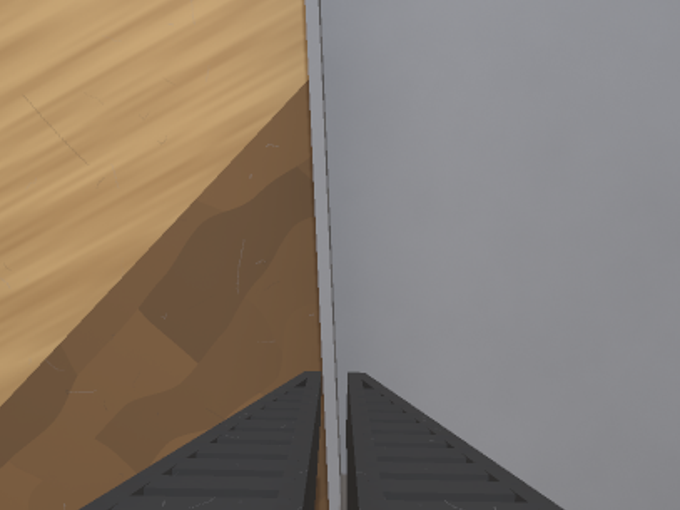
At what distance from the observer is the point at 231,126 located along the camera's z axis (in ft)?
0.705

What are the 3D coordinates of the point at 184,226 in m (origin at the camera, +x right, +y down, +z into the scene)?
(-0.056, -0.010, 0.218)

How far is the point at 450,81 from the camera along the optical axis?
20.7 cm

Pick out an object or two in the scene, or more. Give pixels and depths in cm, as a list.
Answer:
- tray [620,198]: 21.2 cm

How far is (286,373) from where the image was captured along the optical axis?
0.737 feet

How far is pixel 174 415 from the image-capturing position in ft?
0.745

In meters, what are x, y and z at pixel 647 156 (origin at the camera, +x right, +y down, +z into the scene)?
(0.109, -0.035, 0.210)

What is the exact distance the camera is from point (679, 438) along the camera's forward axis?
22.3cm

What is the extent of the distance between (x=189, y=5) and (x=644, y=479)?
0.242 metres

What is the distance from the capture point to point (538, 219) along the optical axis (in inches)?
8.39

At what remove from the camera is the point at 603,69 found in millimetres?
206

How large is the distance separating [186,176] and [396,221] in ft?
0.255

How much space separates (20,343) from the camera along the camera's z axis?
226 millimetres
